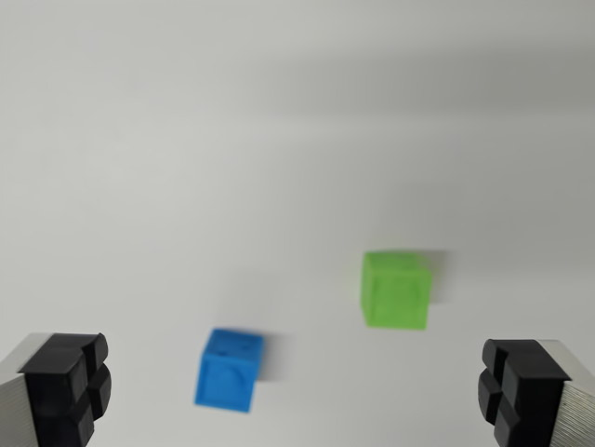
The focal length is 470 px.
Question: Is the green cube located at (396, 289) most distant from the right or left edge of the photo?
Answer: Left.

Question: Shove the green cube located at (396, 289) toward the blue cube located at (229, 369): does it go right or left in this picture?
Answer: Left.

